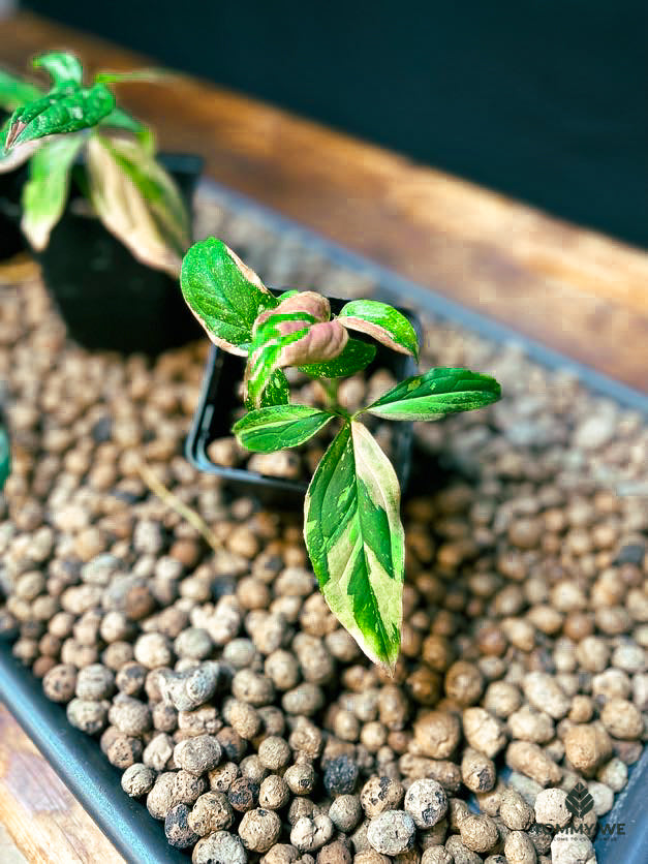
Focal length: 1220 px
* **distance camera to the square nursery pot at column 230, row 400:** 0.42 m
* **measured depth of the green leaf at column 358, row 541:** 0.34 m
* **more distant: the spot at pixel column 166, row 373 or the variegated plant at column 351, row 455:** the spot at pixel column 166, row 373
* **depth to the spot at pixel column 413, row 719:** 0.39 m
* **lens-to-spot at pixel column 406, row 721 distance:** 0.38 m
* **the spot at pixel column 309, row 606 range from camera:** 0.40 m
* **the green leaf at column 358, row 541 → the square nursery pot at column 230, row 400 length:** 0.10 m
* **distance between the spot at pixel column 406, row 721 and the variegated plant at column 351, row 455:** 0.09 m
